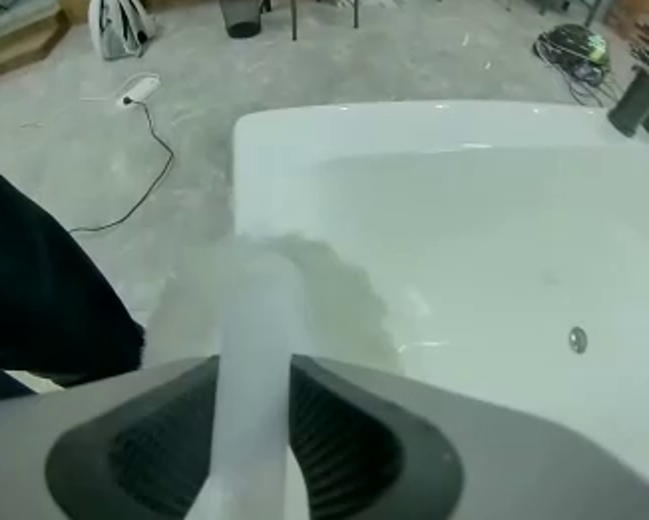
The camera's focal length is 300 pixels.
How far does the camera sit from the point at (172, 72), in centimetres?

Depth: 111.5 cm.

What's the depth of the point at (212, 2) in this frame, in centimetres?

Around 145.0 cm.

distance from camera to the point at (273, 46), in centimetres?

Its depth is about 123.8 cm.

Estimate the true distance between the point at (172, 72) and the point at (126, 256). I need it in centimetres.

It's about 96.0 cm.

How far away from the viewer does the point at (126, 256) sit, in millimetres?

Maybe 769 mm.

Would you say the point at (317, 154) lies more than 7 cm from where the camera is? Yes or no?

Yes.

